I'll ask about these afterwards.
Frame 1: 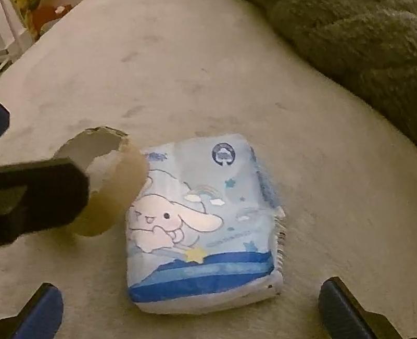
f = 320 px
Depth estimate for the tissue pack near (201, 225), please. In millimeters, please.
117 millimetres
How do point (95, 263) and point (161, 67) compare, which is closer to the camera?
point (95, 263)
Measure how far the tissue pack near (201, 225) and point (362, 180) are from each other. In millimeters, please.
85 millimetres
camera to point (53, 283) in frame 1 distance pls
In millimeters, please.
117 millimetres
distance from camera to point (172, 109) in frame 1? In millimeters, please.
191 millimetres
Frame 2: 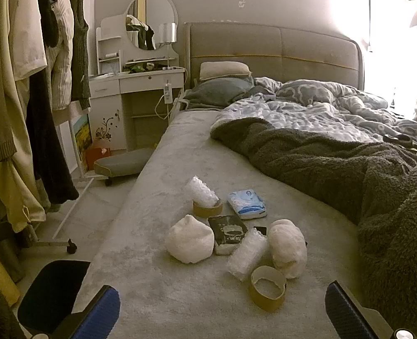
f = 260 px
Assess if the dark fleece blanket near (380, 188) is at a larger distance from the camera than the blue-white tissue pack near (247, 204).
nope
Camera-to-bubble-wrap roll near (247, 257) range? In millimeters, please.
296 millimetres
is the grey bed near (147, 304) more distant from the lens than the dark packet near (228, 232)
nope
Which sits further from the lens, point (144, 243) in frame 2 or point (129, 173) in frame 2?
point (129, 173) in frame 2
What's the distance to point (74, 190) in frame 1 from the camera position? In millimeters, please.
77 millimetres
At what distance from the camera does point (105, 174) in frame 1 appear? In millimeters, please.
115 millimetres
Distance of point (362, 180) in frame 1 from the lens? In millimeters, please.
145 millimetres
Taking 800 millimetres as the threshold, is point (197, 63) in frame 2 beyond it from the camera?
yep
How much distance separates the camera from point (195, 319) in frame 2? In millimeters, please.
244 millimetres
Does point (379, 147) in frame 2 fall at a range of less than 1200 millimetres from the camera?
yep
